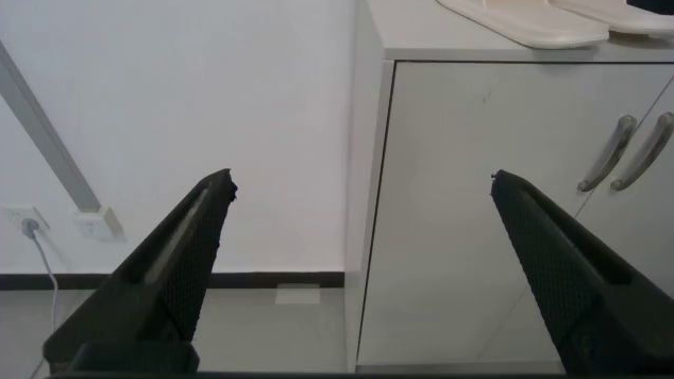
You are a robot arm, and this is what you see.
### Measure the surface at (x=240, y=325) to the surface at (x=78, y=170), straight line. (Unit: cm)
44.2

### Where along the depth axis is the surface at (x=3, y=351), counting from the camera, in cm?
69.8

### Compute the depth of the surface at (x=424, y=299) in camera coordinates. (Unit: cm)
46.0

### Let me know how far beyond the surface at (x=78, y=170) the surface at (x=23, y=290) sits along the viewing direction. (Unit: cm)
19.6

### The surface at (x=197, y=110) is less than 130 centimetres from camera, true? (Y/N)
Y

